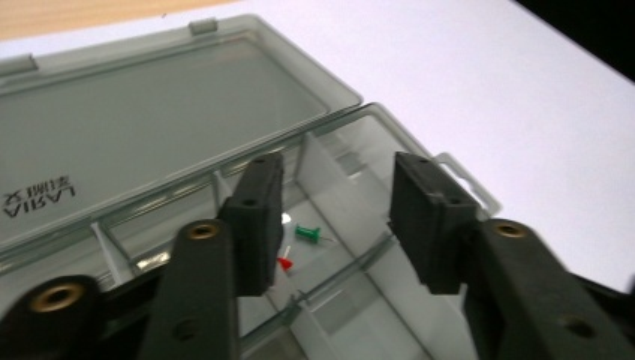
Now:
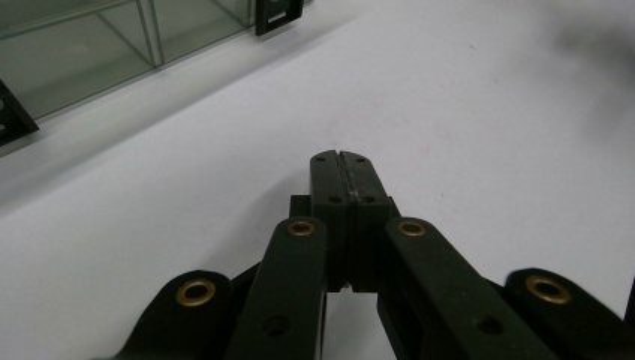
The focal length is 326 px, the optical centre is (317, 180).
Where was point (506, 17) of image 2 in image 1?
out of view
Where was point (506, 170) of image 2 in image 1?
out of view
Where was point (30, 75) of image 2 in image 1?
out of view
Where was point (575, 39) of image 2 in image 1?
out of view
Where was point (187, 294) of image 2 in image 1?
on the gripper
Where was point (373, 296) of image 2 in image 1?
on the gripper
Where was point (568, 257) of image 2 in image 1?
out of view
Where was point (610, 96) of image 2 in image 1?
out of view
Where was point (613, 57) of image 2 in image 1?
out of view
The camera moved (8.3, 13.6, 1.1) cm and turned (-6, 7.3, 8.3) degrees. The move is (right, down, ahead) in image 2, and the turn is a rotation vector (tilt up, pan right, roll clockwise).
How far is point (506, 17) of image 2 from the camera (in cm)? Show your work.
Match in image 1: out of view, so can't triangulate
Depth by eye ≈ 22.5 cm
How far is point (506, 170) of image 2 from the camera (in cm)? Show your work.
Match in image 1: out of view, so can't triangulate
Depth by eye ≈ 15.0 cm
